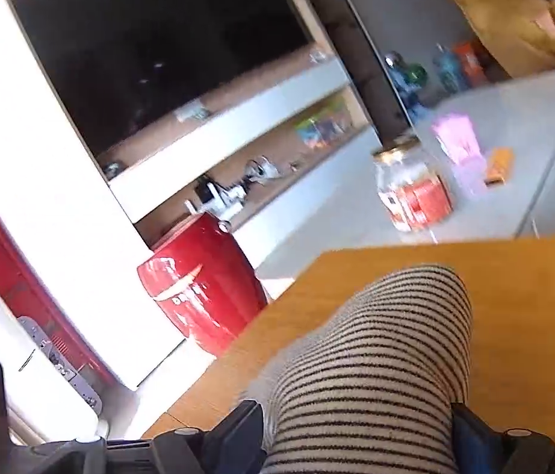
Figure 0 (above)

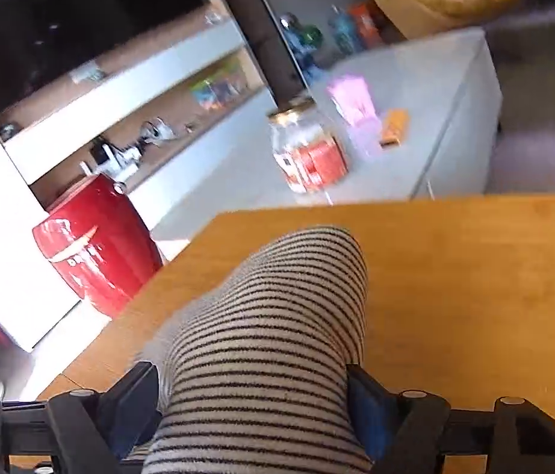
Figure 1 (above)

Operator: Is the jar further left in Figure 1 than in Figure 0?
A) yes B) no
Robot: A
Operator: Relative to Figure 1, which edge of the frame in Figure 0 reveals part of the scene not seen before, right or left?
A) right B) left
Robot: B
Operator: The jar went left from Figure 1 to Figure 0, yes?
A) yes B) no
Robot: B
